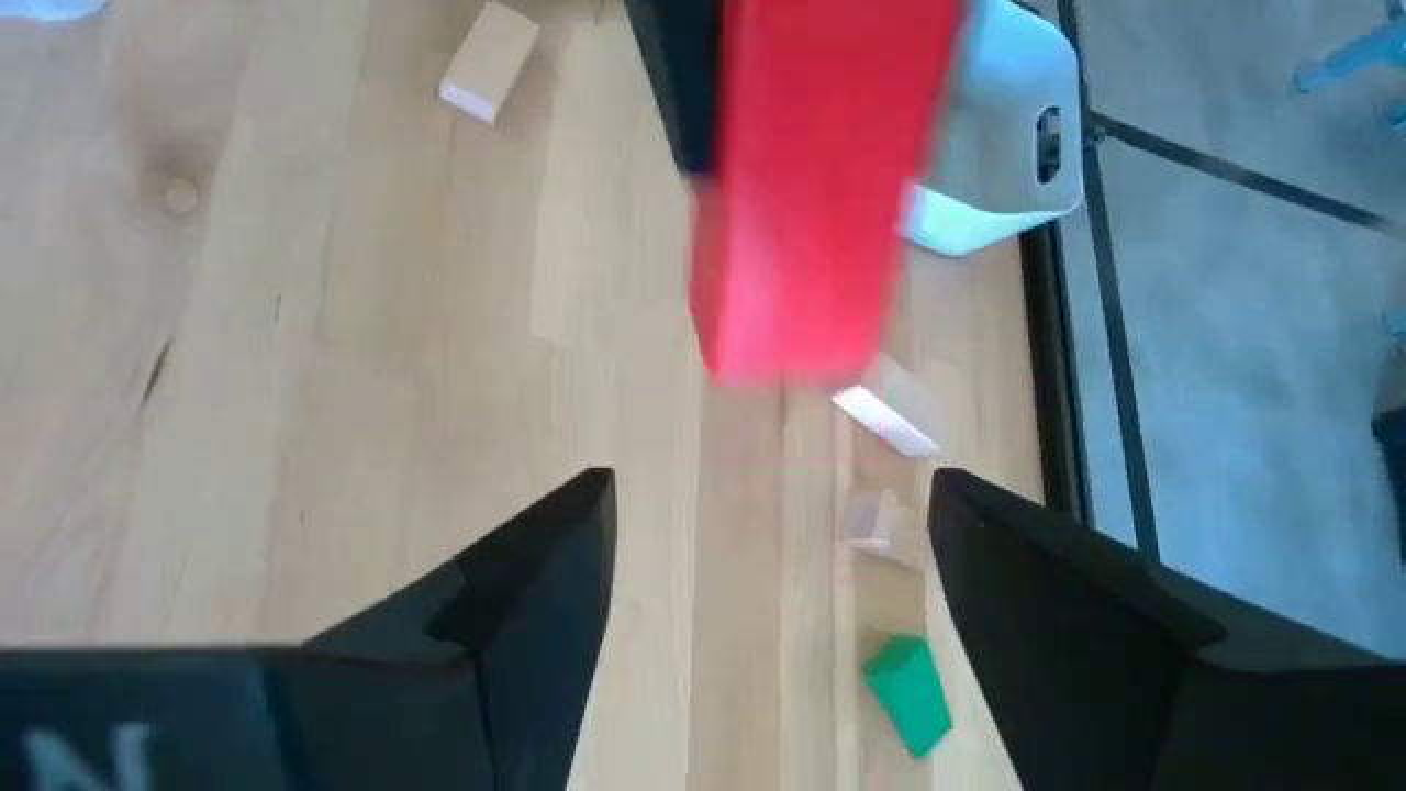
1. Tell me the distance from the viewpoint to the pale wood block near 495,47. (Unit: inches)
~15in
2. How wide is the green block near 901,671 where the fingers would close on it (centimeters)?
~3cm
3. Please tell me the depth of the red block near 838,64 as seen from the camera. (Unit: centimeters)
~10cm
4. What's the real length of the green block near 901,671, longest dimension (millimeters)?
~57mm
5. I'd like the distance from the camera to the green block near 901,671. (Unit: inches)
~14in
